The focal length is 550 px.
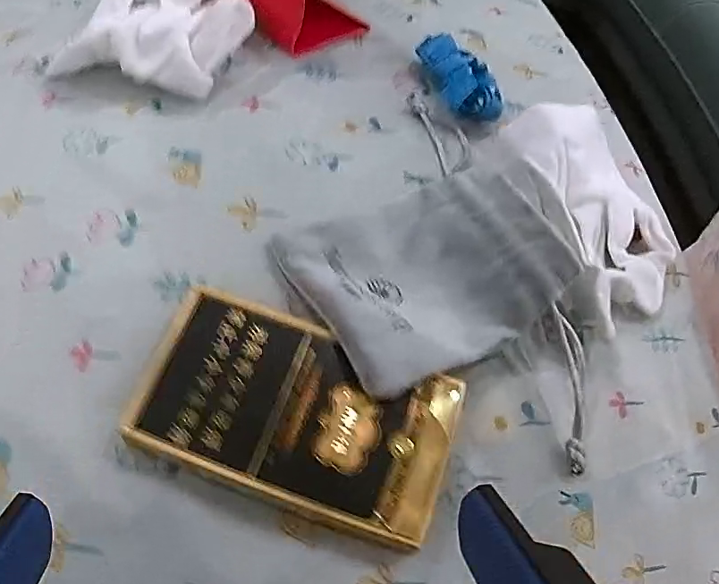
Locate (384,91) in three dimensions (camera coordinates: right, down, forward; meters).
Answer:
(0.015, -0.095, 0.252)

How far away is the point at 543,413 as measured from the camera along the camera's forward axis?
18.3 centimetres

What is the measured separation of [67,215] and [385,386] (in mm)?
135

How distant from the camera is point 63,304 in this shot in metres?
0.17

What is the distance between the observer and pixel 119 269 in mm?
180

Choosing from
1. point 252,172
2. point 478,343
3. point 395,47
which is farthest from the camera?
point 395,47

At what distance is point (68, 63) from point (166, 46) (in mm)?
54

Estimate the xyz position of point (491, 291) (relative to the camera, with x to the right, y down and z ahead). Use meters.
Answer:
(0.047, -0.001, 0.191)

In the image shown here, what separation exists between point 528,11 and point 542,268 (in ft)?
0.79

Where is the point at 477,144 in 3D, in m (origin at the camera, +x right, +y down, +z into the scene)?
(0.056, -0.068, 0.245)

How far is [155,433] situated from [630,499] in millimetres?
164

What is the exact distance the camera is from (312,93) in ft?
0.80

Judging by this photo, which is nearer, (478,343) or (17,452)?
(17,452)

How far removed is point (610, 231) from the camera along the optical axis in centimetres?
21.3

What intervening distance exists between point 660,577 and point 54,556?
8.09 inches

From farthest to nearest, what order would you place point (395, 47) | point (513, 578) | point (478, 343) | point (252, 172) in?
point (395, 47) > point (252, 172) > point (478, 343) > point (513, 578)

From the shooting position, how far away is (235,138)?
0.726 ft

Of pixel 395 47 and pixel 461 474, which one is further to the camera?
pixel 395 47

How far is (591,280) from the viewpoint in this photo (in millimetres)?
188

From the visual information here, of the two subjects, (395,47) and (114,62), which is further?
(395,47)

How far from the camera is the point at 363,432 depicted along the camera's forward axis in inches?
6.13

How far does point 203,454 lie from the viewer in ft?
0.47

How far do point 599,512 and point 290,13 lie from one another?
246mm
